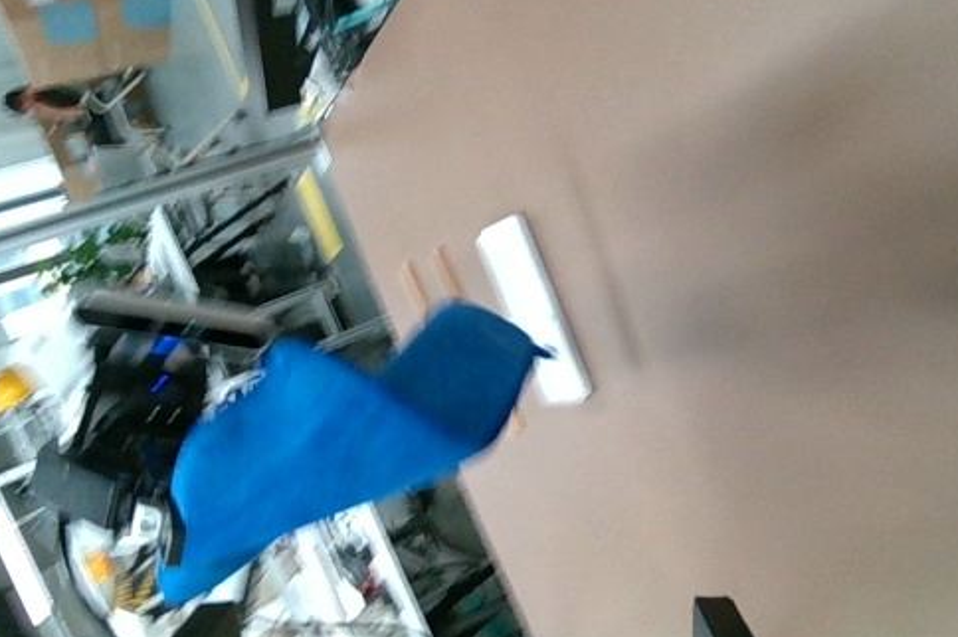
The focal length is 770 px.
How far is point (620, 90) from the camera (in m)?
0.711
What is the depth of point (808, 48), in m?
0.533
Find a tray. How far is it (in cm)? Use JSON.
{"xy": [533, 307], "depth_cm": 99.9}
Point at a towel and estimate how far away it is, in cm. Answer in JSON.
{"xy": [345, 452], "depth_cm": 40.7}
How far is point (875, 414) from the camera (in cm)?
60.8
